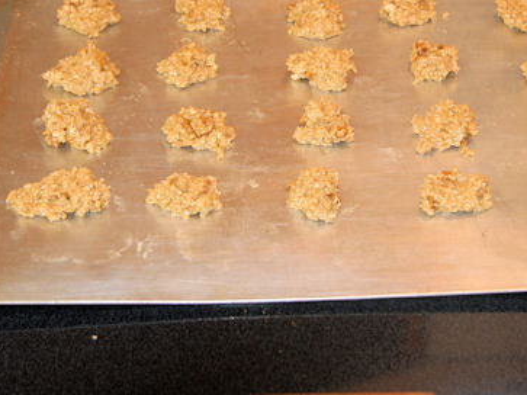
<question>How long is the oat cookie dough seen at (61,195), measured along its longest visible side?
[A] 12.1 centimeters [B] 5.7 centimeters</question>
<answer>B</answer>
<question>How far does the camera sit from the oat cookie dough seen at (61,195)?
[A] 117.3 centimeters [B] 76.9 centimeters [C] 272.7 centimeters [D] 178.8 centimeters</question>
<answer>B</answer>
<question>How far from the camera would you say the aluminum baking sheet is?
[A] 81.1 centimeters [B] 168.6 centimeters [C] 350.4 centimeters [D] 728.1 centimeters</question>
<answer>A</answer>
<question>How far is the aluminum baking sheet seen at (269,161) to the oat cookie dough seen at (61,195)?
[A] 12.3 centimeters [B] 56.0 centimeters [C] 26.2 centimeters [D] 5.7 centimeters</question>
<answer>A</answer>
